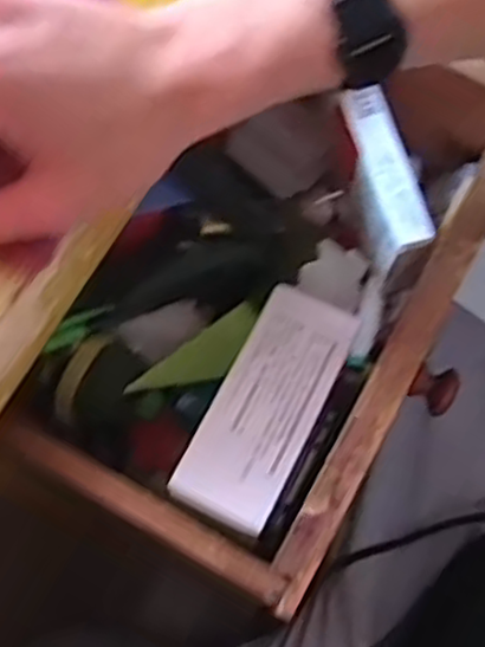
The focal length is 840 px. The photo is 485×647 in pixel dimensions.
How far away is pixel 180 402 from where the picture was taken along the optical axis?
1.580ft

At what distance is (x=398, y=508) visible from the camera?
526 mm

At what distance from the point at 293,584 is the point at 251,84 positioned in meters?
0.205

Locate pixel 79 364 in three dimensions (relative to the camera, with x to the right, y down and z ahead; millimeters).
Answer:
(-86, 22, 445)

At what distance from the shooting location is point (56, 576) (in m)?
0.683

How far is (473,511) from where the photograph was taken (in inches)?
20.05

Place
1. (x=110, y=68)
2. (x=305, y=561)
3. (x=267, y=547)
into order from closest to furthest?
1. (x=110, y=68)
2. (x=305, y=561)
3. (x=267, y=547)

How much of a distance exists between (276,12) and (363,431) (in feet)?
0.592

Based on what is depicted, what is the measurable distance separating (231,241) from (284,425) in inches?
5.43

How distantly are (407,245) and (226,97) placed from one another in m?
0.149

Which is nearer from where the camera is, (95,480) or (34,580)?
(95,480)

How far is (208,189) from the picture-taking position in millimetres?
490

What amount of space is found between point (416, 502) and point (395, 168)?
0.701ft

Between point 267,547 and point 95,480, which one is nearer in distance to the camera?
point 95,480

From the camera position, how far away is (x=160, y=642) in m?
0.694

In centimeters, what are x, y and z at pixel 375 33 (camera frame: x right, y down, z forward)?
(4.9, -10.8, 31.2)

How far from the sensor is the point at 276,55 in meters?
0.307

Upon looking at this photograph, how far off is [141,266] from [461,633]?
27.8 cm

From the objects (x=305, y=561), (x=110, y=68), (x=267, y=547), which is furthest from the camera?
(x=267, y=547)

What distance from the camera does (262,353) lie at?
1.342ft

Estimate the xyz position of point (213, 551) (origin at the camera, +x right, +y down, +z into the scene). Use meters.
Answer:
(-0.012, 0.098, 0.362)

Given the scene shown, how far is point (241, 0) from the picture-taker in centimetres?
30.9

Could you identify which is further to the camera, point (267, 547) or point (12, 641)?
point (12, 641)
